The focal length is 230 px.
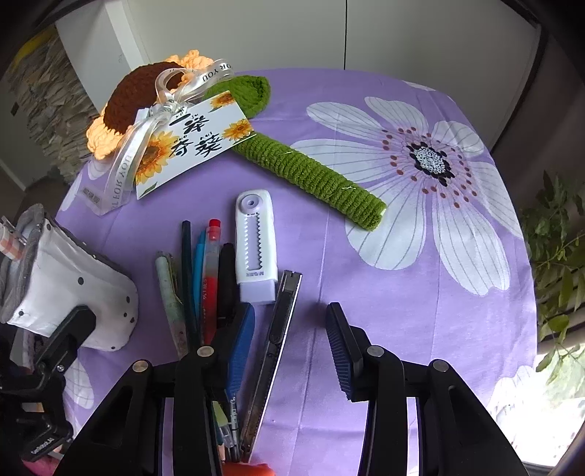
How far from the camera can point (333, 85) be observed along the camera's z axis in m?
0.24

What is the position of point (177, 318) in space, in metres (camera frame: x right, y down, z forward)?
(-0.065, 0.039, 0.114)

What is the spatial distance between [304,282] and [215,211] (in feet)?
0.28

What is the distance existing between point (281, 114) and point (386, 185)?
0.14m

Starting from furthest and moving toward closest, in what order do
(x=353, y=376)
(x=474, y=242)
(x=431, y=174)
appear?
(x=431, y=174), (x=474, y=242), (x=353, y=376)

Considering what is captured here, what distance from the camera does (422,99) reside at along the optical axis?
0.22m

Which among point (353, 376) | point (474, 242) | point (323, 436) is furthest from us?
point (474, 242)

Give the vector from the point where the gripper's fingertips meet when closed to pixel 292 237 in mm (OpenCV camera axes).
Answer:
(0, -45, 18)

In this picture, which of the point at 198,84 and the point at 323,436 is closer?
the point at 323,436

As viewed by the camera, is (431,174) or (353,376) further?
(431,174)

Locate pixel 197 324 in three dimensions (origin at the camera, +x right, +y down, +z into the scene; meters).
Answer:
(-0.051, 0.040, 0.112)

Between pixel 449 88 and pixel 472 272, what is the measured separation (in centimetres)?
57.1

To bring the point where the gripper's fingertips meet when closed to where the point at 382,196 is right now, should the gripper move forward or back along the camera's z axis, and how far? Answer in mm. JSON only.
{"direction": "forward", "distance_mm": 27}

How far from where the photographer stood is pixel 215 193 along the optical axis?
0.551 feet

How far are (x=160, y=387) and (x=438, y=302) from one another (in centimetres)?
15.6

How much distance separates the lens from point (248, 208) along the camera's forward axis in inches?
5.42

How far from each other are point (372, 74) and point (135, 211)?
36.9 cm

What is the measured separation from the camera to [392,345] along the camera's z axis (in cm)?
11.4

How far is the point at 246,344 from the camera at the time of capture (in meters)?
0.10

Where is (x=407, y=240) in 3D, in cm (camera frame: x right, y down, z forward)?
(8.1, -0.7, 14.1)

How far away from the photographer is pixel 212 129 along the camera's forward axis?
16.0cm

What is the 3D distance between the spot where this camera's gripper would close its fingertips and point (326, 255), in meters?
0.04

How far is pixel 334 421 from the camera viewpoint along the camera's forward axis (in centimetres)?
9.8

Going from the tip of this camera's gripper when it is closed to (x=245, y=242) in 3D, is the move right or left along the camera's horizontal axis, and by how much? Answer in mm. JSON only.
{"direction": "left", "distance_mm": 28}

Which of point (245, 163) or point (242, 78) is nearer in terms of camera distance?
point (245, 163)

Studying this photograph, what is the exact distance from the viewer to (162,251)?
0.492 feet

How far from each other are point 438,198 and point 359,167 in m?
0.07
